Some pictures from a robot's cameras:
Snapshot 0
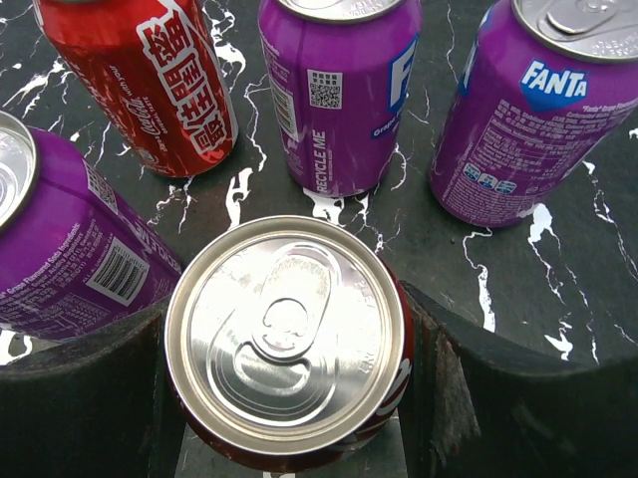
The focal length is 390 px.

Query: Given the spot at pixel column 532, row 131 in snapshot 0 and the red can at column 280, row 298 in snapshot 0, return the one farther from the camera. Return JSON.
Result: {"result": "spot at pixel column 532, row 131 in snapshot 0"}
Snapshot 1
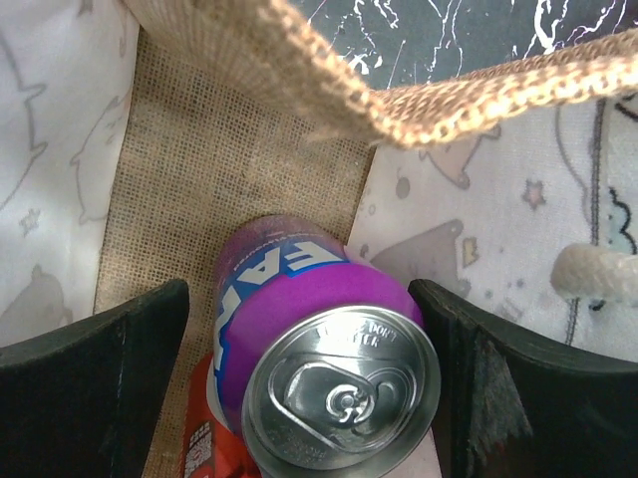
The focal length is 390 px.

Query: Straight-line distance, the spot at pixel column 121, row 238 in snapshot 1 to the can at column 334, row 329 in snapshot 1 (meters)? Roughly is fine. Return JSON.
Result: {"result_m": 0.13}
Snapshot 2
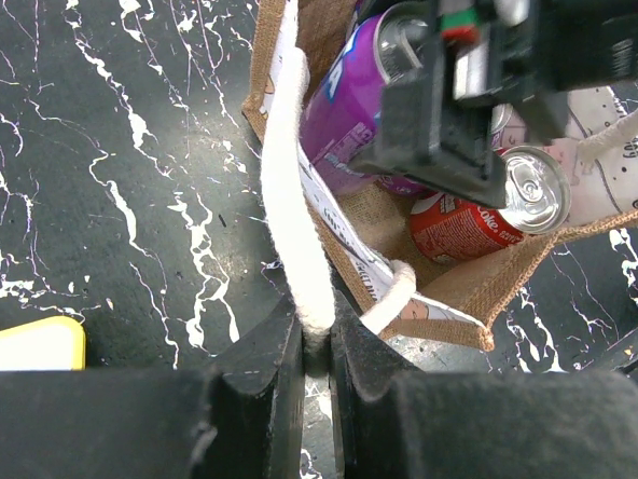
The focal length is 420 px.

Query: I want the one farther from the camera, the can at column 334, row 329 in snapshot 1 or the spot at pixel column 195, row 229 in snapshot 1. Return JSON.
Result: {"result": "spot at pixel column 195, row 229 in snapshot 1"}
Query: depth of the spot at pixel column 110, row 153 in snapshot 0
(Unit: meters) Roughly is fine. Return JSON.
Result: {"result_m": 0.25}
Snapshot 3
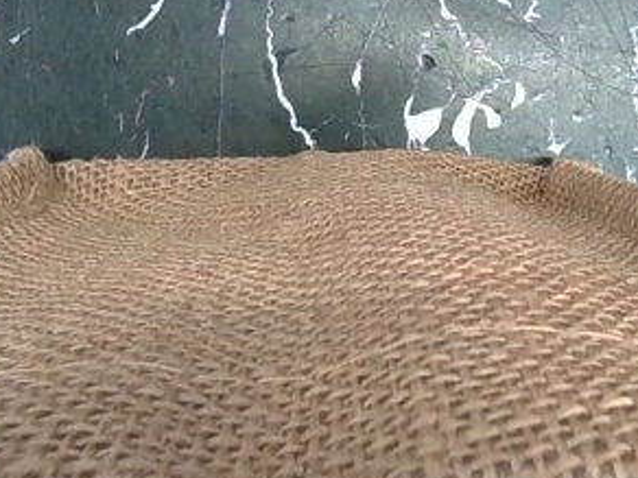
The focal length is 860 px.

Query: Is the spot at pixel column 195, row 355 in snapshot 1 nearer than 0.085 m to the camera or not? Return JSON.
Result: {"result": false}
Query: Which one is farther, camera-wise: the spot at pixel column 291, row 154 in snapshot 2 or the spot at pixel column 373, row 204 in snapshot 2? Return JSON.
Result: {"result": "spot at pixel column 373, row 204 in snapshot 2"}
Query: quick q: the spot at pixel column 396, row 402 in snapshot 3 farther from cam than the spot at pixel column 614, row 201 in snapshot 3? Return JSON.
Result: {"result": false}
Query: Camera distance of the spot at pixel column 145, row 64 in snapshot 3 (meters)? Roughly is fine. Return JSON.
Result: {"result_m": 0.21}
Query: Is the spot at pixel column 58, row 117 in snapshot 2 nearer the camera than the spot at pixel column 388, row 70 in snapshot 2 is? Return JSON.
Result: {"result": false}
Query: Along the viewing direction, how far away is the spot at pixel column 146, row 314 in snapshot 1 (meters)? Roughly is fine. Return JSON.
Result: {"result_m": 0.11}
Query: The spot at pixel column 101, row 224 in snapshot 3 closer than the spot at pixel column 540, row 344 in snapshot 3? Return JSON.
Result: {"result": false}
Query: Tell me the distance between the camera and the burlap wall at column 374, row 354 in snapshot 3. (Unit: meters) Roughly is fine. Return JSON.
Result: {"result_m": 0.09}
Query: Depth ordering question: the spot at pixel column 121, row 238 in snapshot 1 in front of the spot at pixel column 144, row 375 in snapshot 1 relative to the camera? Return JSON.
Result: {"result": false}
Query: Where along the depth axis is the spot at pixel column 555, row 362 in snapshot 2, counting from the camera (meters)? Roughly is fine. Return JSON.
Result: {"result_m": 0.35}
